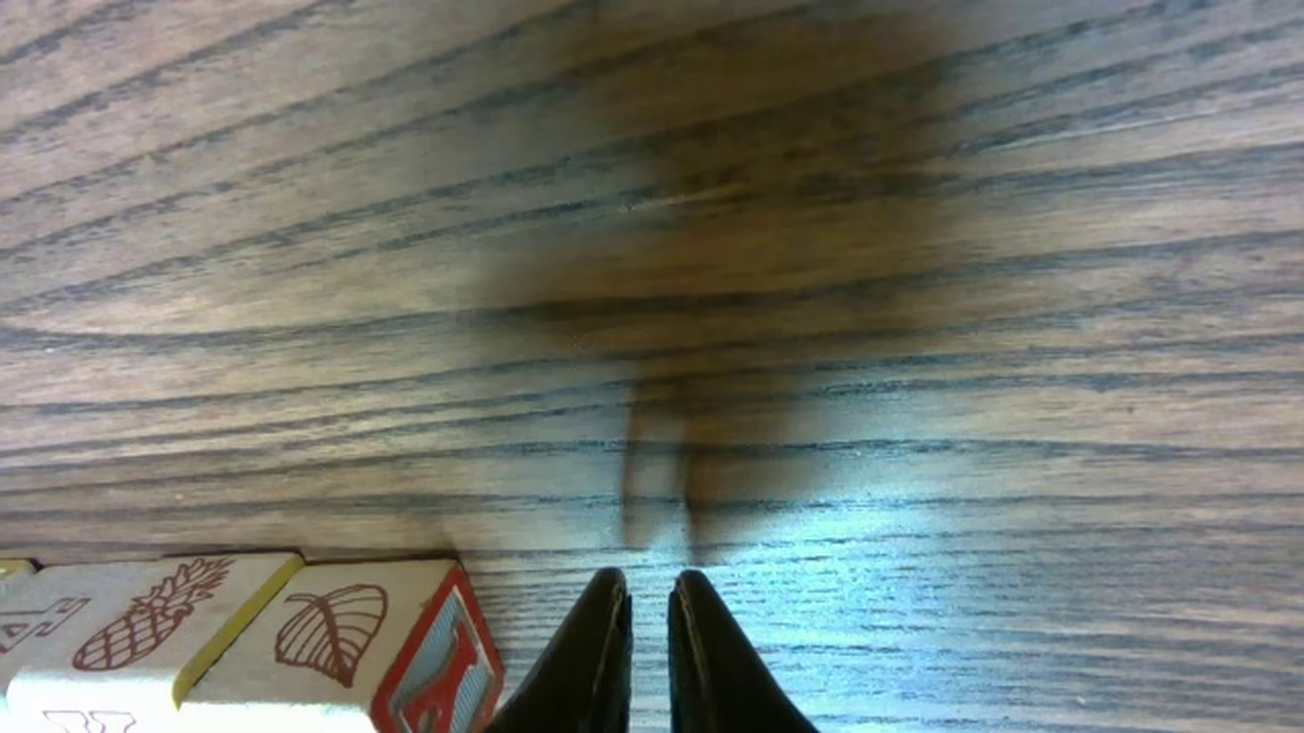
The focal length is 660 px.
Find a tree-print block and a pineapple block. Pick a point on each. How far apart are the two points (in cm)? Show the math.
Tree-print block: pixel (363, 644), depth ≈ 9.5 cm
Pineapple block: pixel (155, 613), depth ≈ 10.6 cm
Offset across the image ≈ 3.9 cm
Depth offset = 10.6 − 9.5 = 1.1 cm
Total distance = √(offset across the image² + depth offset²) = √(3.9² + 1.1²) = 4.1 cm
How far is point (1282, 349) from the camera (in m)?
0.076
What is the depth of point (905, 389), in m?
0.086
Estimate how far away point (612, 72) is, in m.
0.075
